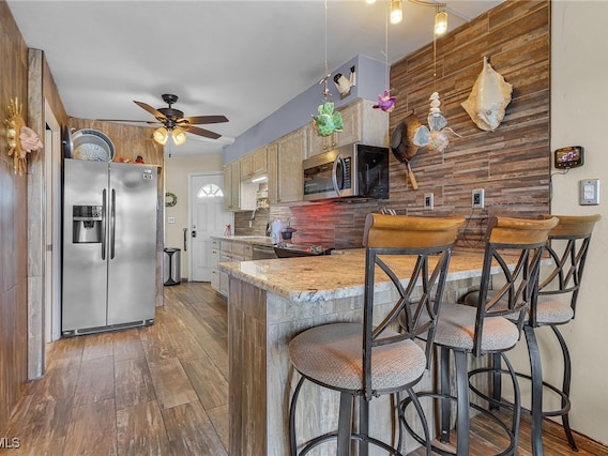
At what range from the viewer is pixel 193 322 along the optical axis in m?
3.54

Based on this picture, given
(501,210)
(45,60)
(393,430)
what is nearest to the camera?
(393,430)

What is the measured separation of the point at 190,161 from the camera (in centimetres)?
605

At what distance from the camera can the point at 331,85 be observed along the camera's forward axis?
2.86 m

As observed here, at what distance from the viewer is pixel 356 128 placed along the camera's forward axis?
8.54 feet

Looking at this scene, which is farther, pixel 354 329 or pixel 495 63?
pixel 495 63

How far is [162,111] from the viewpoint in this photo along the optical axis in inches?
126

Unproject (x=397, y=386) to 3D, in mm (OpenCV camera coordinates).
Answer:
(279, 477, 962)

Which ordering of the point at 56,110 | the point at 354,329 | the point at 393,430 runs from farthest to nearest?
the point at 56,110, the point at 393,430, the point at 354,329

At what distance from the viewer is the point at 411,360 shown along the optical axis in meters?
1.04

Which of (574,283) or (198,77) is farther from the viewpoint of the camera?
(198,77)

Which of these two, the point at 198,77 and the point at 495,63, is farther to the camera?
the point at 198,77

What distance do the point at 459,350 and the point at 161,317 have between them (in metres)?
3.47

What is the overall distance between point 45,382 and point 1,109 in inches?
73.8

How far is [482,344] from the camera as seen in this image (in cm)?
125

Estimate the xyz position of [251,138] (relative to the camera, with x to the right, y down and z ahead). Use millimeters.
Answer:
(-765, -1280, 4475)

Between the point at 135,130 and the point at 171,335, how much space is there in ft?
8.85

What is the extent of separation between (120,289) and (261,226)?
2158 mm

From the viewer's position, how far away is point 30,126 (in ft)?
7.32

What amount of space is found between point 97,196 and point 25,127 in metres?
1.28

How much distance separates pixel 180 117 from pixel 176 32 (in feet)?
3.73

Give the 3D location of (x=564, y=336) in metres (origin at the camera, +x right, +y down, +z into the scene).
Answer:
(1.43, 0.60, 1.81)

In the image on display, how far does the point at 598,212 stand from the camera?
5.48 ft
